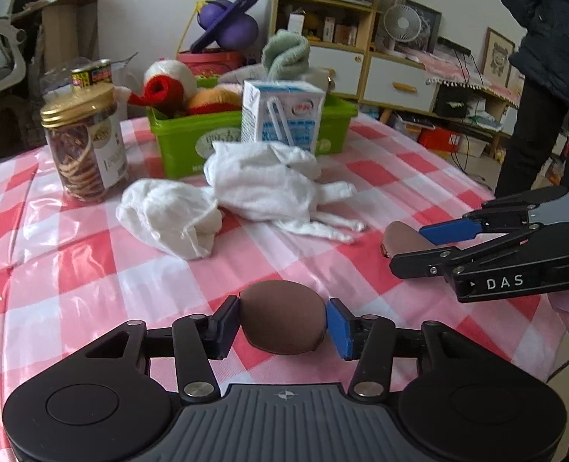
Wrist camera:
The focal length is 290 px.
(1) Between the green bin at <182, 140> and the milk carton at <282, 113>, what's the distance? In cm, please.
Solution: Approximately 10.7 centimeters.
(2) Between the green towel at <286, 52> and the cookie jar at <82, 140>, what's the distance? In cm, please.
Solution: Approximately 23.7 centimeters.
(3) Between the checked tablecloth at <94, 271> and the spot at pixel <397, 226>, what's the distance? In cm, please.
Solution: Approximately 24.8 centimeters.
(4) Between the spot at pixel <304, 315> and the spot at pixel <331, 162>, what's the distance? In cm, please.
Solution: Approximately 24.9 centimeters.
